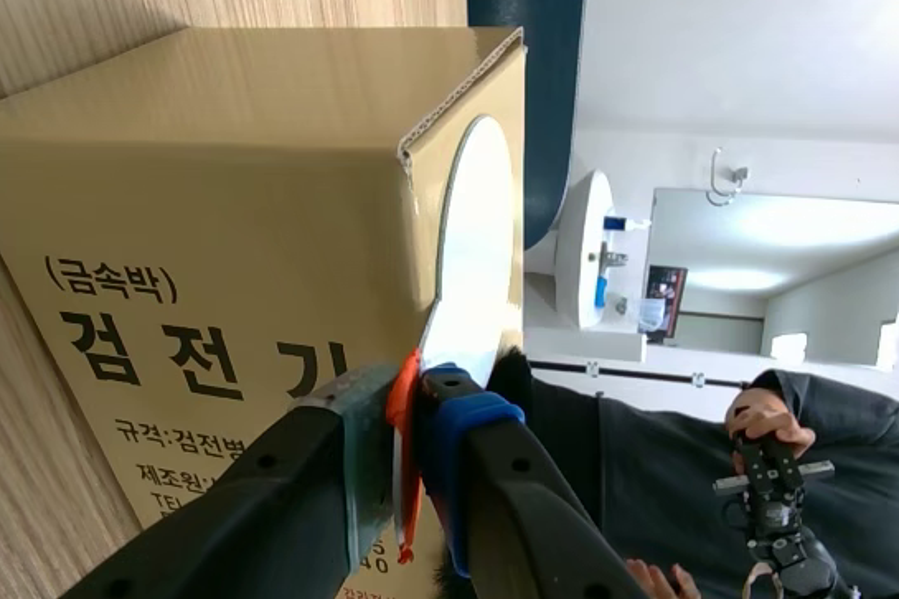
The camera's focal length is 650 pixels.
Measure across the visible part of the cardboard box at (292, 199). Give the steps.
Physical span ≈ 13.5 cm
Edge pixels: (40, 328), (522, 82)
Span in the image = √((522 - 40)² + (328 - 82)²) = 541 px
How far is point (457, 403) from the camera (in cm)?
10.4
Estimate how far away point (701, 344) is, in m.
2.707
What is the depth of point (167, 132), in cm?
11.5
